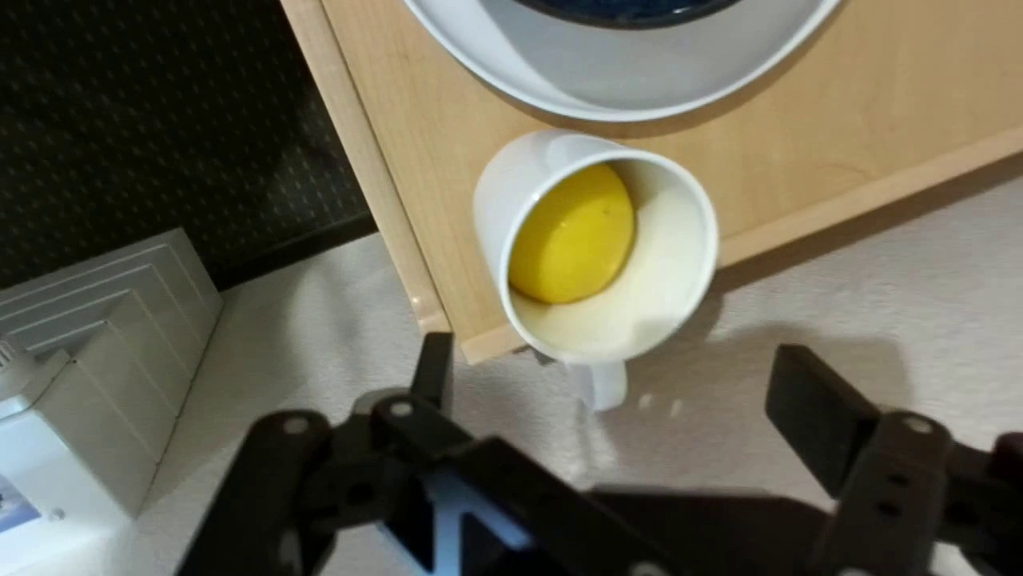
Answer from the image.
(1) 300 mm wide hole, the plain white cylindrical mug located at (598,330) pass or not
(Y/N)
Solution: Y
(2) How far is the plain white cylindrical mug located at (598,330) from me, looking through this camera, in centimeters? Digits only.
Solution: 27.3
